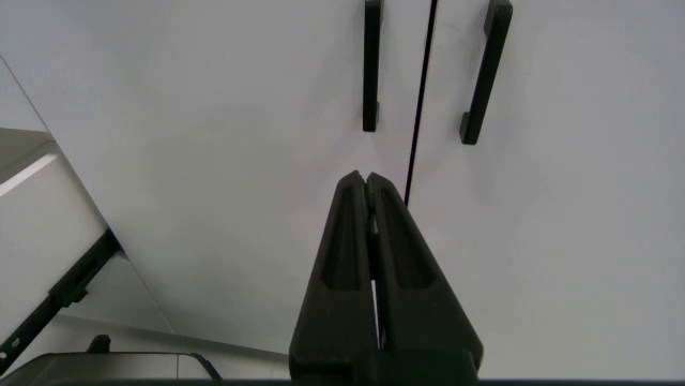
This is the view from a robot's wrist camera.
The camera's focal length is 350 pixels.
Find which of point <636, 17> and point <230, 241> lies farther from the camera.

Point <230, 241>, I'd say.

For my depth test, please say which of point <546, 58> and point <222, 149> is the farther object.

I think point <222, 149>.

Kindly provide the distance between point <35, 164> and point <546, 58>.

Roughly 53.2 cm.

